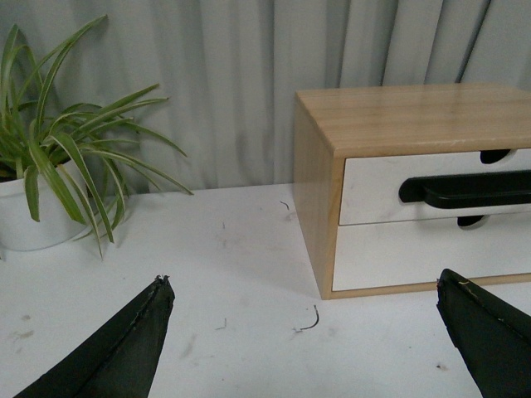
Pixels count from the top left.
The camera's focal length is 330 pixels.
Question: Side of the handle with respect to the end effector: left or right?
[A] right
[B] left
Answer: [A]

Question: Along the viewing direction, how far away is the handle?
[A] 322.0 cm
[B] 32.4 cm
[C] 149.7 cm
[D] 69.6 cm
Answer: [B]

